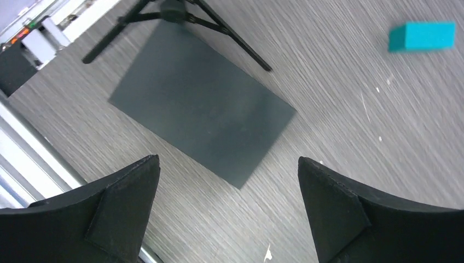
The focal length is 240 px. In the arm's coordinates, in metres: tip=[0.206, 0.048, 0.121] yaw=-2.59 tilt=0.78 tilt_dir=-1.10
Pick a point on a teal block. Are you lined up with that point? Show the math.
Teal block: at (419, 35)
Spot straight below the gripper: (222, 142)
Error right in the picture ≈ 0.195 m
Error up in the picture ≈ 0.105 m
Picture right, in the arm's axes = (cos(yaw), sin(yaw)) = (cos(-2.59), sin(-2.59)) = (-0.852, -0.524)
Picture up, in the arm's axes = (-sin(yaw), cos(yaw)) = (0.524, -0.852)
Move = error right · picture right + error up · picture up = 0.195 · (-0.852, -0.524) + 0.105 · (0.524, -0.852) = (-0.111, -0.192) m
New position = tip + move = (0.206, 0.048) + (-0.111, -0.192) = (0.095, -0.144) m
Length of the move = √((-0.111)² + (-0.192)²) = 0.222 m
Lined up (within 0.02 m)? 0.222 ≥ 0.02, so no
